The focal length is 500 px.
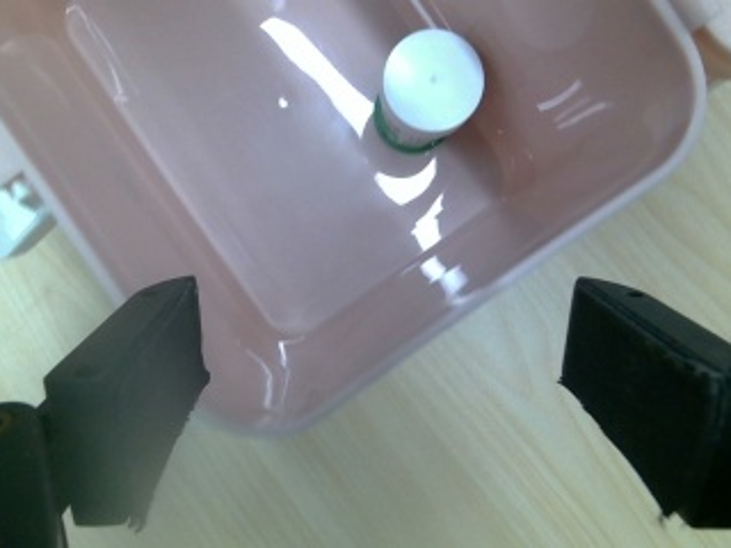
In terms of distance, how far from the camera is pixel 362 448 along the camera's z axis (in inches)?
10.15

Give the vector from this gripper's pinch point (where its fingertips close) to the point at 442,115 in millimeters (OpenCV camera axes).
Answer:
(27, -68, 82)

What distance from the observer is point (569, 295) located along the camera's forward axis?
0.264 metres

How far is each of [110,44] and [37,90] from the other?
4.07 inches

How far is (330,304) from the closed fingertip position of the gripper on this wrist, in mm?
141

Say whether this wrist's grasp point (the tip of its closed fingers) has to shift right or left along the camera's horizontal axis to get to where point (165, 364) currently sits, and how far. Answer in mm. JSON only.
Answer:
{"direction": "left", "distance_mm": 35}

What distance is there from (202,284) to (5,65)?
128mm

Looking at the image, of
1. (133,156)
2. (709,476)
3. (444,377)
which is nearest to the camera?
(709,476)

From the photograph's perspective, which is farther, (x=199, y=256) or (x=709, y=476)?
(x=199, y=256)

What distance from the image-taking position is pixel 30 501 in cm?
4.9

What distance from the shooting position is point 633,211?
265 mm

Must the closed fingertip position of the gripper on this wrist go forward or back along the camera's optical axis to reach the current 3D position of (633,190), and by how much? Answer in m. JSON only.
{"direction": "forward", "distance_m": 0.021}

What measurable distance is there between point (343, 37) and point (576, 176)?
0.440 feet

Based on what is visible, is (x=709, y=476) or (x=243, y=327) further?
(x=243, y=327)

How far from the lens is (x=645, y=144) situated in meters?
0.149

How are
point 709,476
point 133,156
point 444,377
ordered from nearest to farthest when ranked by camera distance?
point 709,476
point 133,156
point 444,377

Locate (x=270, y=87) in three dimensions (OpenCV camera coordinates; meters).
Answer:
(-0.048, -0.093, 0.245)

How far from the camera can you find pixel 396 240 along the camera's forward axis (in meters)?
0.253

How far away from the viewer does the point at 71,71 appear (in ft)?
0.732

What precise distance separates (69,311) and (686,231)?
0.321m

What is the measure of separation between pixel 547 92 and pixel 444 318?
0.407ft

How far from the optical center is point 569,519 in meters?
0.269

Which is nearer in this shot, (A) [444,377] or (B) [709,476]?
(B) [709,476]

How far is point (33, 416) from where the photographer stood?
0.061 metres

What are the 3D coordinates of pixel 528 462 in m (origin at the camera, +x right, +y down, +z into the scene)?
(0.086, 0.099, 0.266)

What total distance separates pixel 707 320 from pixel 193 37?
303mm

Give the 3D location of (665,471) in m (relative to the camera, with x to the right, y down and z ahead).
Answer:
(0.043, 0.029, 0.074)
